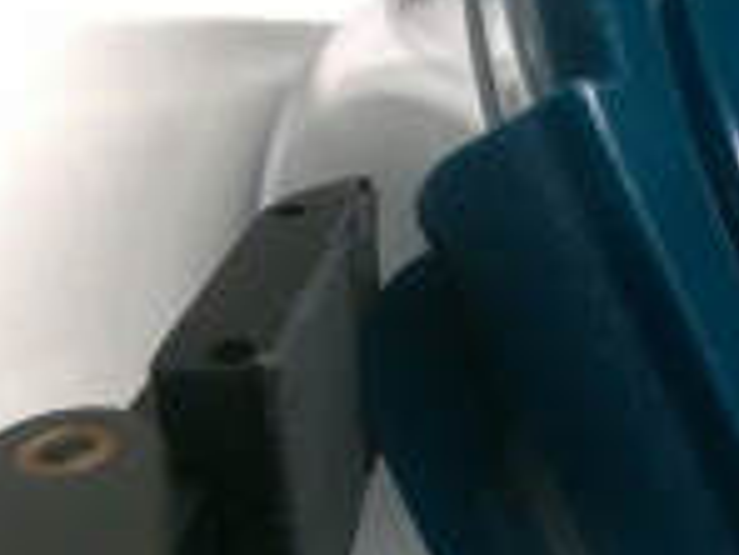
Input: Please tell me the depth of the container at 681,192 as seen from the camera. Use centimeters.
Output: 10.0
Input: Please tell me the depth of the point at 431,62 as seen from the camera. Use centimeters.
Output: 15.0
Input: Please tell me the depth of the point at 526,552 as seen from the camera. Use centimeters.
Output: 11.8
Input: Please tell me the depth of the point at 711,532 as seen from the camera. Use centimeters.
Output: 9.3
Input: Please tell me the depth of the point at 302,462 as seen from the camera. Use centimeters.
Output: 8.3
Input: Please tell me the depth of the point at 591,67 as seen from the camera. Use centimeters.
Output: 10.6
